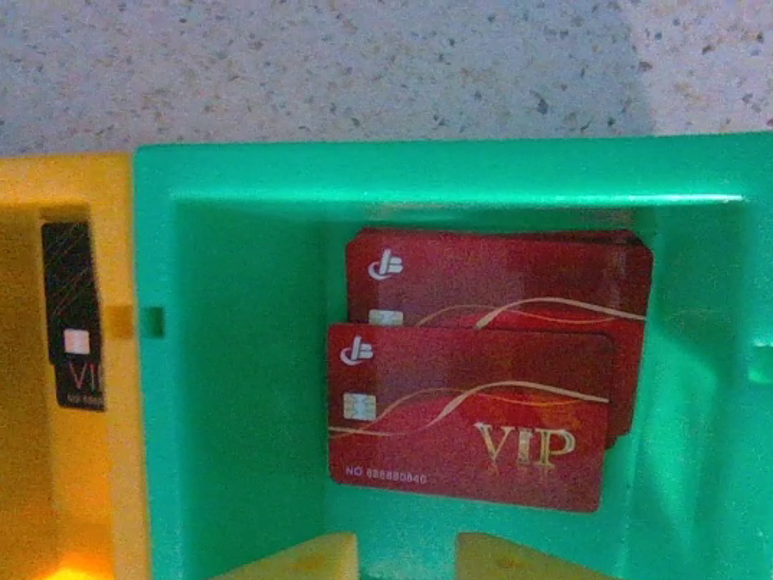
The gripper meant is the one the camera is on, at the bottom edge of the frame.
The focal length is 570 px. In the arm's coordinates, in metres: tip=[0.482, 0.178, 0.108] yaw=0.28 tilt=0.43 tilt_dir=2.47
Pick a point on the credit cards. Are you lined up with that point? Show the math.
Credit cards: at (475, 425)
Where the gripper would land: (474, 436)
Gap right in the image ≈ 0.001 m
Gap up in the image ≈ 0.004 m
Image right, in the arm's axes = (cos(yaw), sin(yaw)) = (cos(0.28), sin(0.28)) = (0.961, 0.276)
Image up, in the arm's axes = (-sin(yaw), cos(yaw)) = (-0.276, 0.961)
Move = gap right × image right + gap up × image up = 0.001 × (0.961, 0.276) + 0.004 × (-0.276, 0.961) = (0.000, 0.004) m
Goal = tip + move = (0.482, 0.178) + (0.000, 0.004) = (0.482, 0.182) m
Length of the move = √(0.000² + 0.004²) = 0.004 m
Lined up (within 0.02 m)? 0.004 < 0.02, so yes
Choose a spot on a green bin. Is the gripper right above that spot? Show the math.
Green bin: at (439, 166)
Where the gripper would land: (474, 436)
Gap right in the image ≈ 0.004 m
Gap up in the image ≈ 0.065 m
Image right, in the arm's axes = (cos(yaw), sin(yaw)) = (cos(0.28), sin(0.28)) = (0.961, 0.276)
Image up, in the arm's axes = (-sin(yaw), cos(yaw)) = (-0.276, 0.961)
Move = gap right × image right + gap up × image up = 0.004 × (0.961, 0.276) + 0.065 × (-0.276, 0.961) = (-0.014, 0.064) m
Goal = tip + move = (0.482, 0.178) + (-0.014, 0.064) = (0.468, 0.242) m
Length of the move = √((-0.014)² + 0.064²) = 0.066 m
Lined up (within 0.02 m)? 0.066 ≥ 0.02, so no
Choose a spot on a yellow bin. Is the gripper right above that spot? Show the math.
Yellow bin: at (22, 202)
Where the gripper would land: (474, 436)
Gap right in the image ≈ -0.088 m
Gap up in the image ≈ 0.064 m
Image right, in the arm's axes = (cos(yaw), sin(yaw)) = (cos(0.28), sin(0.28)) = (0.961, 0.276)
Image up, in the arm's axes = (-sin(yaw), cos(yaw)) = (-0.276, 0.961)
Move = gap right × image right + gap up × image up = -0.088 × (0.961, 0.276) + 0.064 × (-0.276, 0.961) = (-0.102, 0.037) m
Goal = tip + move = (0.482, 0.178) + (-0.102, 0.037) = (0.380, 0.215) m
Length of the move = √((-0.102)² + 0.037²) = 0.109 m
Lined up (within 0.02 m)? 0.109 ≥ 0.02, so no
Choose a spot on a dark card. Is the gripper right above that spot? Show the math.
Dark card: at (72, 317)
Where the gripper would land: (474, 436)
Gap right in the image ≈ -0.148 m
Gap up in the image ≈ 0.035 m
Image right, in the arm's axes = (cos(yaw), sin(yaw)) = (cos(0.28), sin(0.28)) = (0.961, 0.276)
Image up, in the arm's axes = (-sin(yaw), cos(yaw)) = (-0.276, 0.961)
Move = gap right × image right + gap up × image up = -0.148 × (0.961, 0.276) + 0.035 × (-0.276, 0.961) = (-0.152, -0.007) m
Goal = tip + move = (0.482, 0.178) + (-0.152, -0.007) = (0.330, 0.171) m
Length of the move = √((-0.152)² + (-0.007)²) = 0.152 m
Lined up (within 0.02 m)? 0.152 ≥ 0.02, so no
